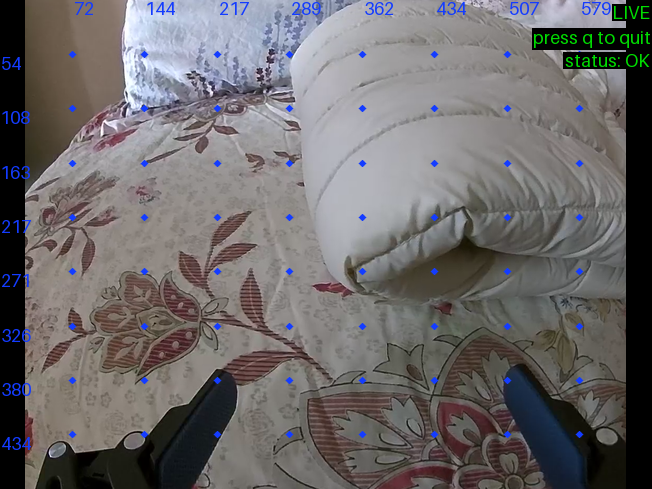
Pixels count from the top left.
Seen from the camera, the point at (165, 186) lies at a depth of 25cm.
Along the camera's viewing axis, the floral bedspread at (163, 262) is 18cm out.
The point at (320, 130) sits 15cm from the camera.
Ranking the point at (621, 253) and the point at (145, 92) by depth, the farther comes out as the point at (145, 92).
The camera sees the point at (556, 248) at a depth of 10cm.
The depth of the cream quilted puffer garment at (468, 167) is 9cm.
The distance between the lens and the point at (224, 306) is 16cm.
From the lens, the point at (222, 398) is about 10cm away.
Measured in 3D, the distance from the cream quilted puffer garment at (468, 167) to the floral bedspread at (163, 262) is 18cm.
